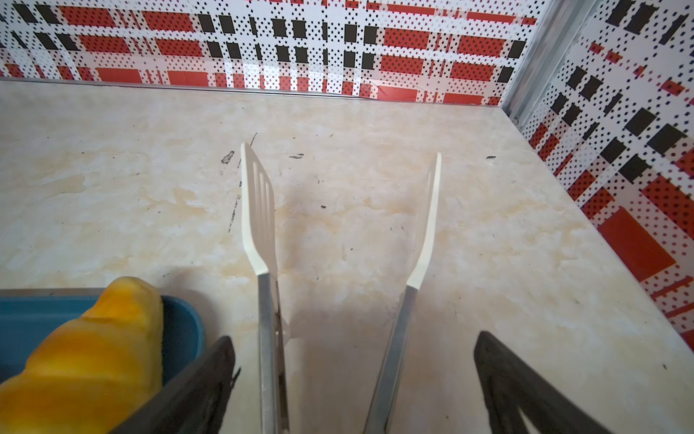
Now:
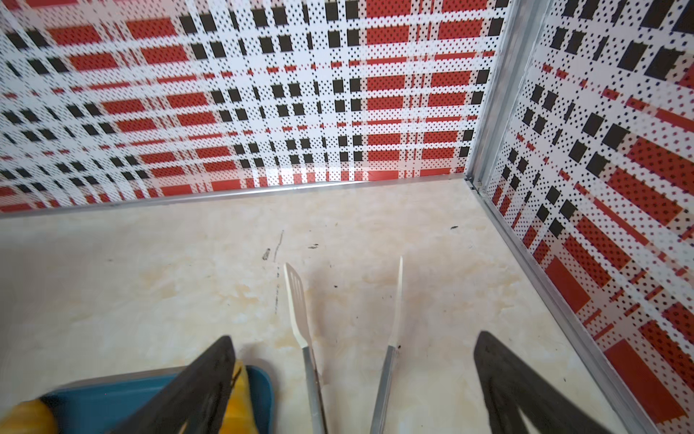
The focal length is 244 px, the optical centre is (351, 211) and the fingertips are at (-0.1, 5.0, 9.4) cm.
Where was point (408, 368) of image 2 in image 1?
[427, 326]
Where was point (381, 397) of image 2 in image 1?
[393, 360]
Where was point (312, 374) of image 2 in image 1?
[270, 319]
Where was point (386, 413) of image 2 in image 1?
[397, 387]
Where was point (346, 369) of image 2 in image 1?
[330, 317]
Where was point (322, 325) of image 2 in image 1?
[299, 254]
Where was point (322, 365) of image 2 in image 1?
[291, 308]
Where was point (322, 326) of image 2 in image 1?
[299, 256]
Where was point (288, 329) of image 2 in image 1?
[243, 250]
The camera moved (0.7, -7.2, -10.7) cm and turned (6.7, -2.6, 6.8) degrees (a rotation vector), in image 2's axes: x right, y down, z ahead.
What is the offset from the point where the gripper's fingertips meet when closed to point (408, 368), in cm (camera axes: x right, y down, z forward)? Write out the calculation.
In image 1: (427, 326)
Lens distortion: small
With the camera's turn undone = (427, 326) rotated by (-6.7, 2.6, -6.8) degrees = (461, 354)
Disparity in x = 461 - 408 = 53 px
Pixels from centre = 461 - 351 = 110 px
Depth = (focal length * move right - pixels from centre * move ahead) / disparity = (244 * 0.7 - 110 * (-10.7)) / 53 = (170.8 - (-1177)) / 53 = 1347.8 / 53 = 25.4 cm
Right of the camera ≈ 5.9 cm
Down from the camera ≈ 15.3 cm
From the fingertips = (right, down, depth) - fingertips = (5.9, 15.3, 25.4) - (-0.1, 5.0, 9.4) = (6.0, 10.3, 16.0) cm
Would closing now pinch that exact spot? no
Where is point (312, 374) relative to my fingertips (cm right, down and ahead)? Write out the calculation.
In image 1: (270, 319)
Lens distortion: small
With the camera's turn undone = (270, 319) rotated by (-6.7, 2.6, -6.8) degrees = (293, 362)
Disparity in x = 293 - 312 = -19 px
Pixels from centre = 293 - 351 = -58 px
Depth = (focal length * move right - pixels from centre * move ahead) / disparity = (244 * 0.7 - (-58) * (-10.7)) / (-19) = (170.8 - 620.6) / (-19) = -449.8 / (-19) = 23.7 cm
Right of the camera ≈ -3.9 cm
Down from the camera ≈ 14.9 cm
From the fingertips = (right, down, depth) - fingertips = (-3.9, 14.9, 23.7) - (-0.1, 5.0, 9.4) = (-3.8, 9.9, 14.3) cm
Would closing now pinch that exact spot? no
